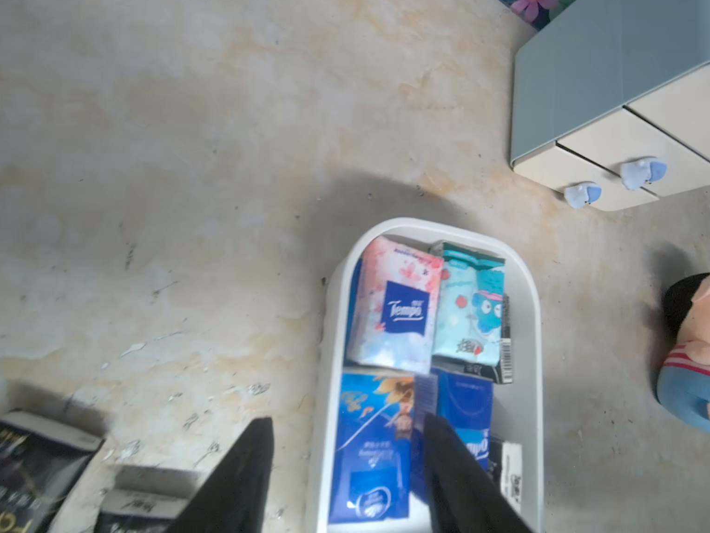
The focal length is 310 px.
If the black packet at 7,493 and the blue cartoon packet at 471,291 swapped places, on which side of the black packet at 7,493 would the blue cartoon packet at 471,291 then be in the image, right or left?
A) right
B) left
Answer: B) left
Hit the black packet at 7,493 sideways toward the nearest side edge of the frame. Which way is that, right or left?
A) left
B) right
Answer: A) left
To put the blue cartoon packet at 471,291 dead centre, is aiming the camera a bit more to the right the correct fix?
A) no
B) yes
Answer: B) yes
